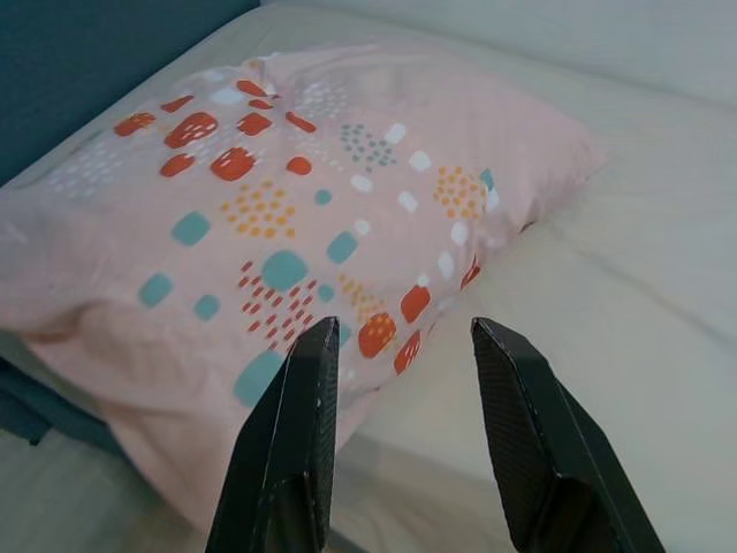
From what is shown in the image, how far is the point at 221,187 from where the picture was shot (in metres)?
0.354

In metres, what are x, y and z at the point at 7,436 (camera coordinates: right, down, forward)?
(-0.663, 0.299, 0.848)

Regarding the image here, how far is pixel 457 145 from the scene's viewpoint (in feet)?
1.515

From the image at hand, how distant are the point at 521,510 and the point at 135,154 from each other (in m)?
0.396

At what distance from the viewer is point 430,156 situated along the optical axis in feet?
1.449

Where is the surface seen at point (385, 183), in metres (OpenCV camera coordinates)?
(0.013, -0.076, 0.399)

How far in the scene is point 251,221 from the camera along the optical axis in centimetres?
33.6

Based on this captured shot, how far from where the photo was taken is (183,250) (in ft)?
1.047

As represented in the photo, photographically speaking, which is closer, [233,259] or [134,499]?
[233,259]

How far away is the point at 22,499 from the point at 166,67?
78.4 cm

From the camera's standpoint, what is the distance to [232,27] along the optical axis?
0.890 m

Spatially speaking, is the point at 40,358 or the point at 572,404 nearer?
the point at 572,404

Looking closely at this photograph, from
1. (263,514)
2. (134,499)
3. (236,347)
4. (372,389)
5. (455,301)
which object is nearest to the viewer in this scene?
(263,514)

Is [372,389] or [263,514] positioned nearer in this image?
[263,514]

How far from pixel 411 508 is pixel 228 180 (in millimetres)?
316

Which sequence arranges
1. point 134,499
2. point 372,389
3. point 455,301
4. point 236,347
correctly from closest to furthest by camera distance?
point 236,347, point 372,389, point 455,301, point 134,499

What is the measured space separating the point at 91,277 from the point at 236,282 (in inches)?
3.96

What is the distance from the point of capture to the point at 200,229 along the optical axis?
32.8 centimetres

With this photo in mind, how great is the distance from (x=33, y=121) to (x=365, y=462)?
591mm

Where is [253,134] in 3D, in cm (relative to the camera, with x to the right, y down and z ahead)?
(-9.9, -11.7, 39.3)

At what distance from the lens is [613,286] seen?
0.530m

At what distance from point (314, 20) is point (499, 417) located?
1016mm

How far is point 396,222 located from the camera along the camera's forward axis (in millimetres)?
382
